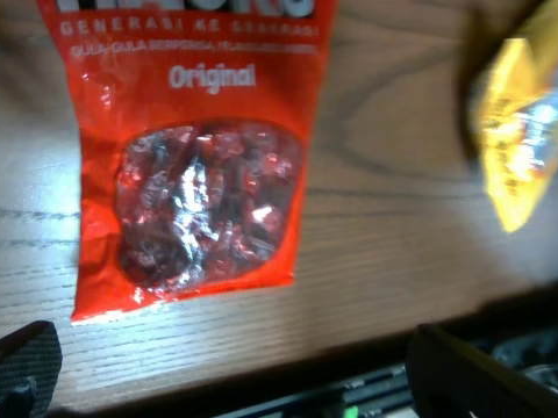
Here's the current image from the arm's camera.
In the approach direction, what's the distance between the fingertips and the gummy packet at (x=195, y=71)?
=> 0.053 m
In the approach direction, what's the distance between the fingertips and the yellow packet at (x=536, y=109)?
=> 0.112 m
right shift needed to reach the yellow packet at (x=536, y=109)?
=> yes
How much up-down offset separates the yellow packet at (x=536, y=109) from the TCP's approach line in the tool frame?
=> up: 0.036 m
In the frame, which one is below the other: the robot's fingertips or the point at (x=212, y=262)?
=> the robot's fingertips
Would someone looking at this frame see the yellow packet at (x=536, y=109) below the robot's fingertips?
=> no
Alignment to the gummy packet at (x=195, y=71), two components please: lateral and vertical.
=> left: 0.010 m; up: 0.059 m
